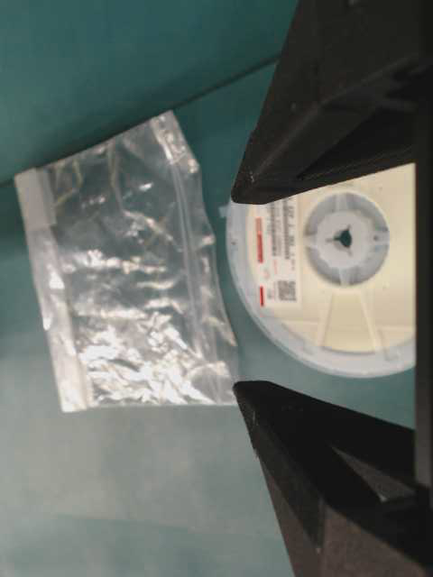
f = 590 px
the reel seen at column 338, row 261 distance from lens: 374mm
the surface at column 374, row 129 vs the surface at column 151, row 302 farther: The surface at column 151, row 302
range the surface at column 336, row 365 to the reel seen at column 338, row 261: 69mm
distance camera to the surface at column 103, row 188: 476mm
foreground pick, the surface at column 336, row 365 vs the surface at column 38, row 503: The surface at column 336, row 365
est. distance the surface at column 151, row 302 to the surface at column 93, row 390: 112mm
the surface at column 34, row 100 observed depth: 516mm
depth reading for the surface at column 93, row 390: 520mm
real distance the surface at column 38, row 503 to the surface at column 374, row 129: 578mm
